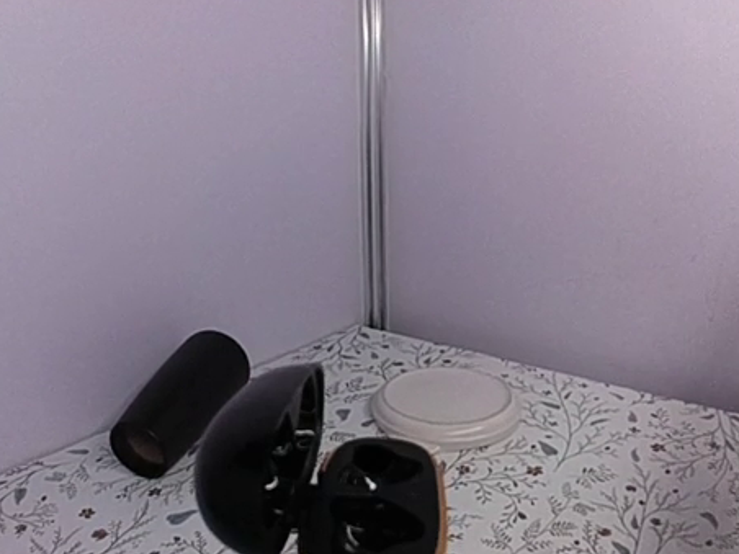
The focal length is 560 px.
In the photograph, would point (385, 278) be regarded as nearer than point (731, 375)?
No

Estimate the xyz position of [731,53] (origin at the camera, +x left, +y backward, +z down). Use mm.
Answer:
(-467, -582, -298)

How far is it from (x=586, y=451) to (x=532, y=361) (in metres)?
0.296

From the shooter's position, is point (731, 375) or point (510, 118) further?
point (510, 118)

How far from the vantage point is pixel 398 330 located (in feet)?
3.350

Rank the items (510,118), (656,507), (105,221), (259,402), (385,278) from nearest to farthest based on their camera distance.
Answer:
(259,402), (656,507), (105,221), (510,118), (385,278)

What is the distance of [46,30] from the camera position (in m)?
0.499

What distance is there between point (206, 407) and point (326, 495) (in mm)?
552

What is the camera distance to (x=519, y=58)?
772 mm

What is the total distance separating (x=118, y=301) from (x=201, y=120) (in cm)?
25.6

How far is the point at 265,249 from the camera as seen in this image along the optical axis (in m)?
0.811

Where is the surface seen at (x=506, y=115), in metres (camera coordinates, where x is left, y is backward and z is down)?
(-0.206, -0.806, -0.246)

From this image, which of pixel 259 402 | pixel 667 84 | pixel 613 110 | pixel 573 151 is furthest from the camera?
pixel 573 151

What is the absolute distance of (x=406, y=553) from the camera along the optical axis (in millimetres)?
73

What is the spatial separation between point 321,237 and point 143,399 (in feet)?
1.433

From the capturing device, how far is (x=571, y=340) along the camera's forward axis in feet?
2.650

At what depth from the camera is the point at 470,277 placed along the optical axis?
90.3 centimetres

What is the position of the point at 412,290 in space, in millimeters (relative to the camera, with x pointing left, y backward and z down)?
(-76, -979, 23)

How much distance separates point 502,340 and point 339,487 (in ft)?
2.730

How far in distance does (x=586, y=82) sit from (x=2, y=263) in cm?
77.0

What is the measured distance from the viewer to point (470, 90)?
83.4 centimetres

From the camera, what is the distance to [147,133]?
2.055 feet
